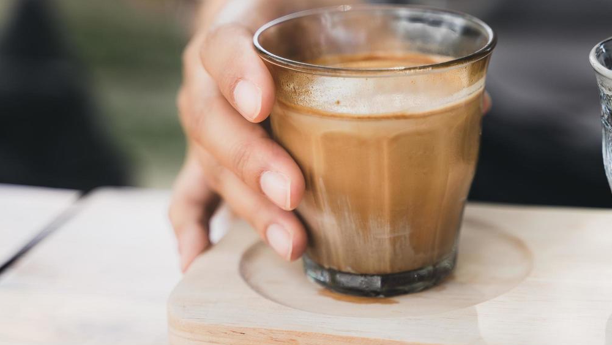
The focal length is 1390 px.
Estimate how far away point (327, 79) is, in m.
0.429
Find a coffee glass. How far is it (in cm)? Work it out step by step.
Pixel: (378, 137)
Edges: (373, 5), (387, 293)
Apparent size = √((387 - 373)² + (293 - 5)²) = 288 px
Real size ≈ 9.3 cm
Depth = focal length · real size / apparent size = 1390 · 9.3 / 288 = 44.9 cm
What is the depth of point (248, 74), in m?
0.447
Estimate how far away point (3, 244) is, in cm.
55.3
